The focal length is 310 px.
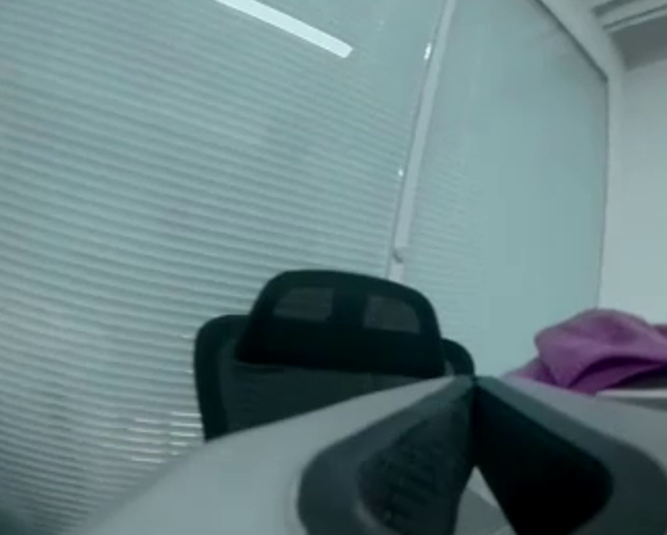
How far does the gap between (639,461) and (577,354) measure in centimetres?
8.3

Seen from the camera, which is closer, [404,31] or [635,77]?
[404,31]

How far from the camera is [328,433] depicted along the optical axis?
0.08 metres

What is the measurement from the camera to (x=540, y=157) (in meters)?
0.90

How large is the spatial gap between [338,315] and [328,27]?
2.124 ft

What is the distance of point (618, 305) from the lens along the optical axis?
1.03m

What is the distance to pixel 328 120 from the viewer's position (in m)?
0.67

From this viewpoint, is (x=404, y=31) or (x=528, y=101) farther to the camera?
(x=528, y=101)

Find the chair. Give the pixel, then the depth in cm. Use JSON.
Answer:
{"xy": [313, 342], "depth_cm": 57.3}

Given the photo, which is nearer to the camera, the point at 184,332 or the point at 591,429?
the point at 591,429

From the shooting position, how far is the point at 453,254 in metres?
0.81

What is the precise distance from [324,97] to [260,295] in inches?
17.44

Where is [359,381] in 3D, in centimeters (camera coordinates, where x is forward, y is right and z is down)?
(60.5, 4.1, 22.1)

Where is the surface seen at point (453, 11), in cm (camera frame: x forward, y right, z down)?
(72.8, 31.2, -80.5)

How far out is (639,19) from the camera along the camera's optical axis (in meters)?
0.80

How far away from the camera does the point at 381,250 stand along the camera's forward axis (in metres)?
0.74

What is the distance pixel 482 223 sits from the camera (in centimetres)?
83.4

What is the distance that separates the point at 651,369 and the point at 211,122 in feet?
2.37
